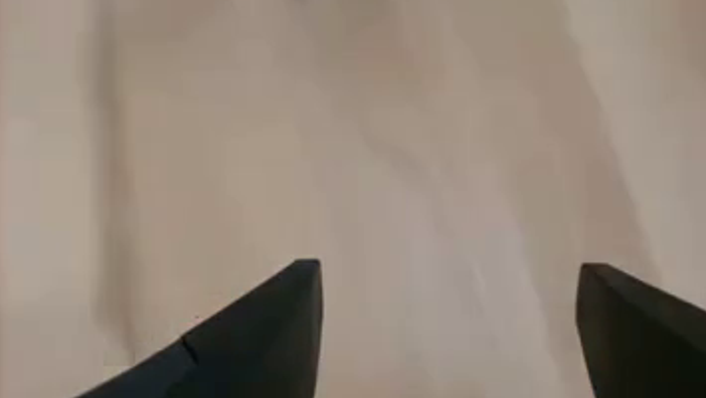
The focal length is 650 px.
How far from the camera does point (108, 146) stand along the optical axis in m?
0.240

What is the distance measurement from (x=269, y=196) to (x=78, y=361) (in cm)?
8.2

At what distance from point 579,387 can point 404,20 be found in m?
0.152

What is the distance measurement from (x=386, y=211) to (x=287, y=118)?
5.2 cm

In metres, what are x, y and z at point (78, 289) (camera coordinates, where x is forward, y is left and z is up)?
(0.225, 0.092, -0.030)

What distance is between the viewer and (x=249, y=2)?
0.849 feet

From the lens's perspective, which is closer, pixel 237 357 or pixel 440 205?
pixel 237 357

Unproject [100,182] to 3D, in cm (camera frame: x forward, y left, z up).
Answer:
(23.6, 9.0, 0.6)

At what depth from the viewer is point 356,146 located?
241 mm

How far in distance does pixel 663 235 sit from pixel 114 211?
0.199 metres

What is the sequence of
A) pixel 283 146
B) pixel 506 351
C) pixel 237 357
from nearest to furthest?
pixel 237 357 → pixel 506 351 → pixel 283 146

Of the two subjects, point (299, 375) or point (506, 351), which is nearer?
point (299, 375)

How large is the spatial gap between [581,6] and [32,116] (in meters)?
0.220

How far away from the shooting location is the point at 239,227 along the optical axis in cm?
23.2

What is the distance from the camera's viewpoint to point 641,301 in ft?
0.284

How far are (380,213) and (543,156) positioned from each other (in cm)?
6.7

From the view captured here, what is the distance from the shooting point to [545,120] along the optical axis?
9.68 inches

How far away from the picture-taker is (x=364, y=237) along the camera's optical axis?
0.231m

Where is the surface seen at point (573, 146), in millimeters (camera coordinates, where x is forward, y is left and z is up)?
(243, -85, 20)

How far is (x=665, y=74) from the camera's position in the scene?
0.253 m

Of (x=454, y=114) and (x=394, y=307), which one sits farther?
(x=454, y=114)

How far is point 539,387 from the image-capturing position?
21.7 centimetres

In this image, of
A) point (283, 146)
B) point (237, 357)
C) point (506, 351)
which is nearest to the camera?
point (237, 357)
